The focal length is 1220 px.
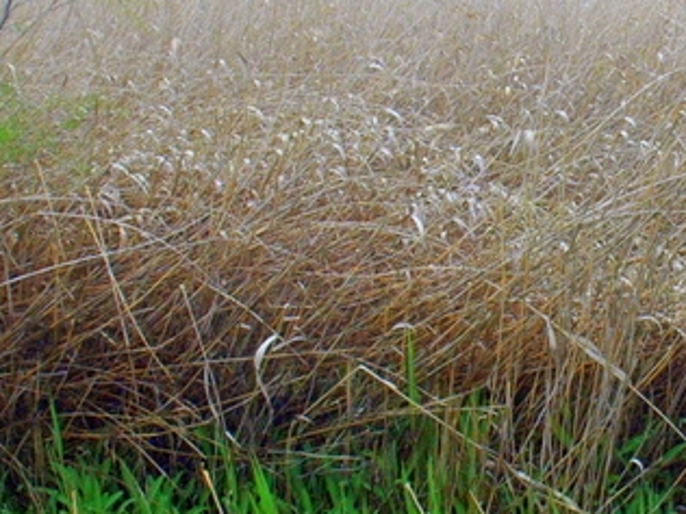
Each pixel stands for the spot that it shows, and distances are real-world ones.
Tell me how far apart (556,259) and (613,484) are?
23.9 inches

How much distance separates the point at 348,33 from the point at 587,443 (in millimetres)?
4361

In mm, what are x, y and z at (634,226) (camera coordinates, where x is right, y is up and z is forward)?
(740, 77, 3031)

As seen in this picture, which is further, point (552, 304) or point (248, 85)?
point (248, 85)

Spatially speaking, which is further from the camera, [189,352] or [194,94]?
[194,94]

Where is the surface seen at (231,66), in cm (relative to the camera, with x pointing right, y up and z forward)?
(-50, 87, 569)

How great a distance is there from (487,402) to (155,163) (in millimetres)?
1474

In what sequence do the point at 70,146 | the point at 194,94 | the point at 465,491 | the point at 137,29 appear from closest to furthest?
the point at 465,491 < the point at 70,146 < the point at 194,94 < the point at 137,29

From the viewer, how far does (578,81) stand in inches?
219

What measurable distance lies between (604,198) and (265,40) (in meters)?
3.12

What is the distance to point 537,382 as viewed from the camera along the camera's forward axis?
287cm

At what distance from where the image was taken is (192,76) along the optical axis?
5.46 meters

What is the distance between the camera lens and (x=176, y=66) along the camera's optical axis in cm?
571

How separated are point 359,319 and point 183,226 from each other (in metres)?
0.55

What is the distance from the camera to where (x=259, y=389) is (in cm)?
290

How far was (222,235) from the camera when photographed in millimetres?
3229

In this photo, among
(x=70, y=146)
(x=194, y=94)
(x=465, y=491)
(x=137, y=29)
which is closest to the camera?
(x=465, y=491)

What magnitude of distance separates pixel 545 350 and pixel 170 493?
2.98 feet

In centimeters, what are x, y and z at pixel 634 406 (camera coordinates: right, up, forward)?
(69, -36, 284)

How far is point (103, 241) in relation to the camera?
3206mm

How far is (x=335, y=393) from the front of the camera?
118 inches

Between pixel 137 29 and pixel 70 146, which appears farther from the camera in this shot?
pixel 137 29

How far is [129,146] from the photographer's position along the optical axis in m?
4.07
